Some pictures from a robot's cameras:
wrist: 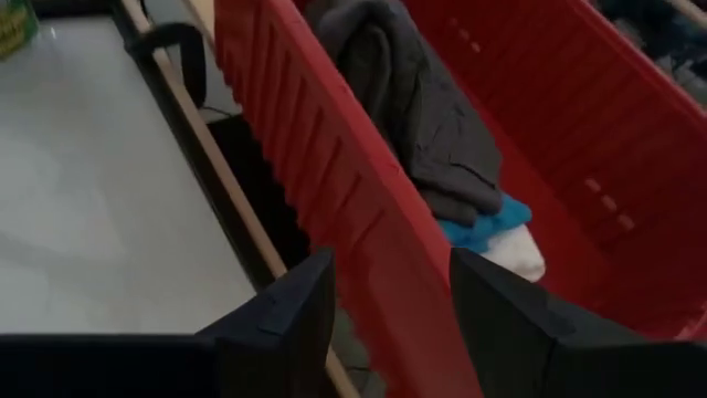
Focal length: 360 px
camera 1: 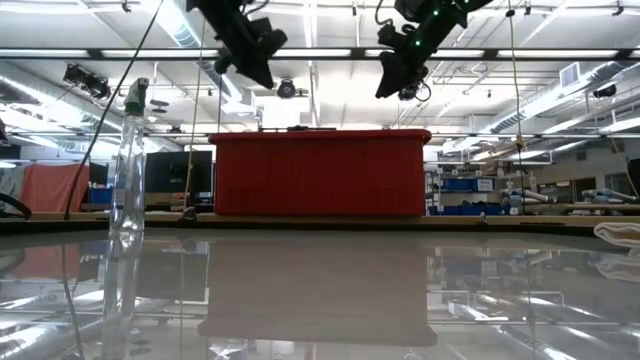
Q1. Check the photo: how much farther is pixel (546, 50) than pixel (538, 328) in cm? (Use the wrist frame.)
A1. 32.9 cm.

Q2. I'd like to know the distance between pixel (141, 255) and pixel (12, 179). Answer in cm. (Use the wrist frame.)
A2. 15.1 cm.

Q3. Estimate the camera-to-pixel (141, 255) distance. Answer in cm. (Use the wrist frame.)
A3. 36.3 cm.

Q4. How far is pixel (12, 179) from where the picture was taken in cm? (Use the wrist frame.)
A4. 36.0 cm.

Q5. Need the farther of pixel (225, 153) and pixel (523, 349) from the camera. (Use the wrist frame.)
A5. Pixel (225, 153).

